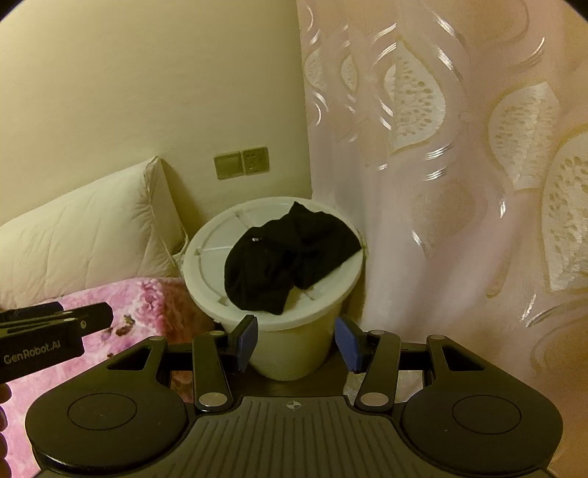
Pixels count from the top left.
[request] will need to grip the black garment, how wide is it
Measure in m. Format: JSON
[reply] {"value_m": 0.187}
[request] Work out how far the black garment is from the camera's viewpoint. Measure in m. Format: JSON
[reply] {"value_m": 0.631}
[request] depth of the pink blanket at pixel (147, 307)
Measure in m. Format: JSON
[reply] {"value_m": 0.650}
